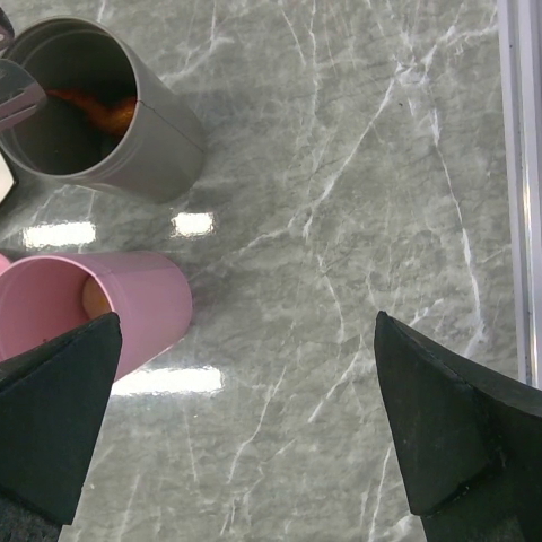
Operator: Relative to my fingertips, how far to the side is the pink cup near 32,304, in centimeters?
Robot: 17.2 cm to the left
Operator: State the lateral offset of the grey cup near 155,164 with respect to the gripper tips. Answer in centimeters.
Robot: 7.4 cm to the left
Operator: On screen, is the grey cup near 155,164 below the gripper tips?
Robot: no
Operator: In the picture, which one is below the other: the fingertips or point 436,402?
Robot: point 436,402
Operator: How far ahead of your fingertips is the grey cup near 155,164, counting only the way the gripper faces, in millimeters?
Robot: 189 mm
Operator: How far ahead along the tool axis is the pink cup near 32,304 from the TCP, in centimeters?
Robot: 11.5 cm
